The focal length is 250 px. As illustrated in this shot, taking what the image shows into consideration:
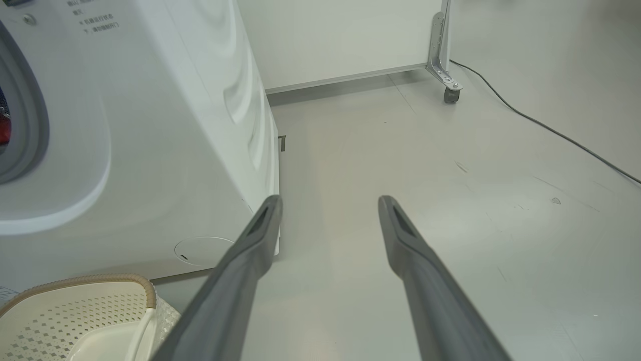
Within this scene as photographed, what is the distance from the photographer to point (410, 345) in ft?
1.126
